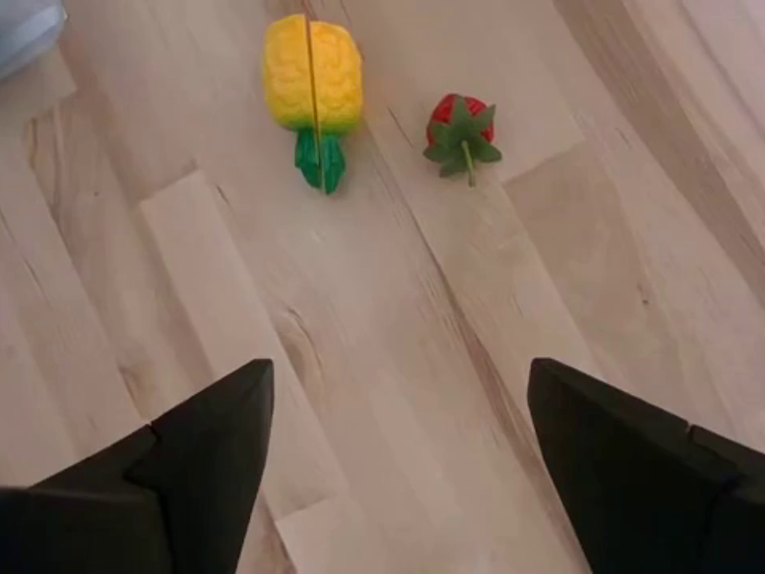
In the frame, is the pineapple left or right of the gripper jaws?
Left
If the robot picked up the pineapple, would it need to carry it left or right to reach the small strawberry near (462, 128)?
Right
